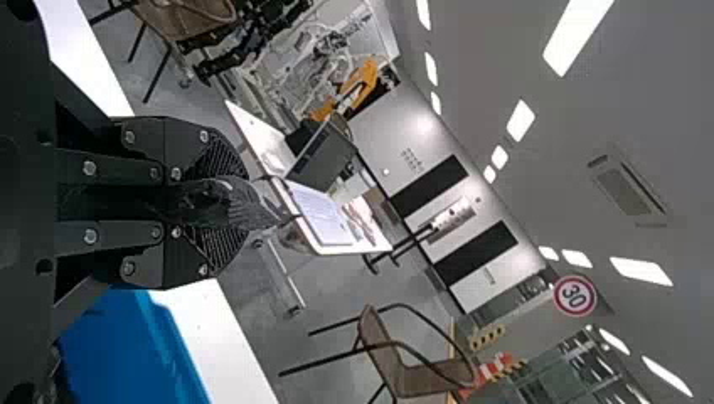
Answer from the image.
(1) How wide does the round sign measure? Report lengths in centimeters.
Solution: 47 cm
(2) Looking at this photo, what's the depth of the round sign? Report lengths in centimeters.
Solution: 418 cm
